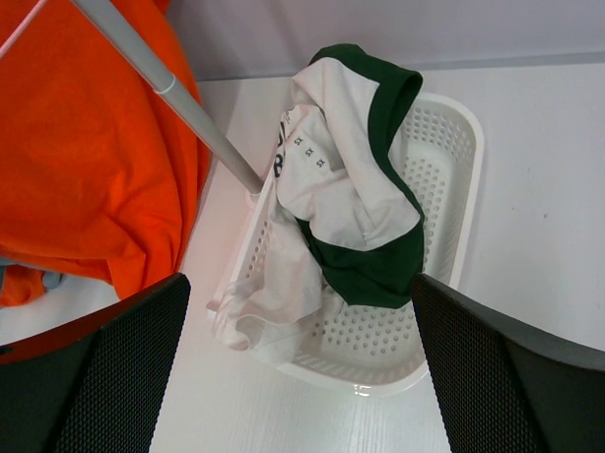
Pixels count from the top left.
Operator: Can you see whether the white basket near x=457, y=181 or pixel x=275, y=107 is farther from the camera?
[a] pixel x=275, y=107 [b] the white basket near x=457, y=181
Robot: [a]
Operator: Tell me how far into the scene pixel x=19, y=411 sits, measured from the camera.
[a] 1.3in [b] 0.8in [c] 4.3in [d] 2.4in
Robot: [d]
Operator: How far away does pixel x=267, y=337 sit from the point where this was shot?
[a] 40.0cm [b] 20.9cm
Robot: [a]
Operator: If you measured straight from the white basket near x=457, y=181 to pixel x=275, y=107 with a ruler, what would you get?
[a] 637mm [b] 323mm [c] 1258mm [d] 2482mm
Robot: [b]
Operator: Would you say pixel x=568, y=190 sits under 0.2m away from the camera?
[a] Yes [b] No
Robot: [b]
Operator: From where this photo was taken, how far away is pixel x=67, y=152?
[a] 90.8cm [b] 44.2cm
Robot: [b]
